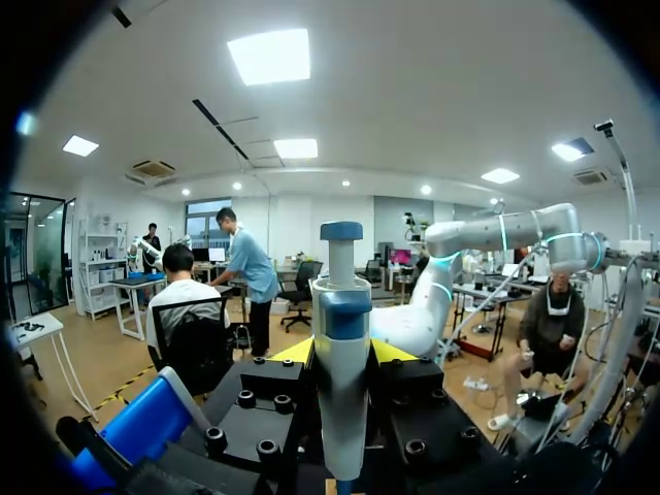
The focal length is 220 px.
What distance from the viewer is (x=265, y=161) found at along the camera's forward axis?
10.871ft

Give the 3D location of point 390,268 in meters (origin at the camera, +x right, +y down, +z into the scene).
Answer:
(1.151, 0.251, 4.978)

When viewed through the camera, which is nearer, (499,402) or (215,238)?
(499,402)

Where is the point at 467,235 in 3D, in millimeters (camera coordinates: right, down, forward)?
(349, -61, 528)

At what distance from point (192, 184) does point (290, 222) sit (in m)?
2.490

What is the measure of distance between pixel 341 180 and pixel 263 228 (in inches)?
91.49

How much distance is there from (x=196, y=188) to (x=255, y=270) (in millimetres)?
3624

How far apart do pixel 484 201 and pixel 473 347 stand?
472.1 cm

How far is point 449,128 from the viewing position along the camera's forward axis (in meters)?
2.104

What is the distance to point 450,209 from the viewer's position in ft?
18.574

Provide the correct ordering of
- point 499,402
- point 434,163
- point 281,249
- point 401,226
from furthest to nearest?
1. point 401,226
2. point 281,249
3. point 434,163
4. point 499,402

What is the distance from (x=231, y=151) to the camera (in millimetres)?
2725

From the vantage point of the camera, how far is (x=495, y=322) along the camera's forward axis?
2.917 m

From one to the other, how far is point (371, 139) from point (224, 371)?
3.023 metres

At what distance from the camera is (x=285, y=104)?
180.5cm

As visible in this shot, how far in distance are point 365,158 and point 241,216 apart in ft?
11.516

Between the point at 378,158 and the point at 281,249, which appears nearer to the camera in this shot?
the point at 378,158

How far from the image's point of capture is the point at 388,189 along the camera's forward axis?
4.812 metres

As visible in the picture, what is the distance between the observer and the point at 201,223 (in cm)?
518.3

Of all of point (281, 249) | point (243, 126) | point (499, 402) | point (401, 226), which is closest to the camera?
point (499, 402)

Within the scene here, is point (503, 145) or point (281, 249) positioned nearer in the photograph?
point (503, 145)

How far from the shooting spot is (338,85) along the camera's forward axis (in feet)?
5.037

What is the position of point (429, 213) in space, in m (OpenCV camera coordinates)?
(2.451, -1.208, 5.611)
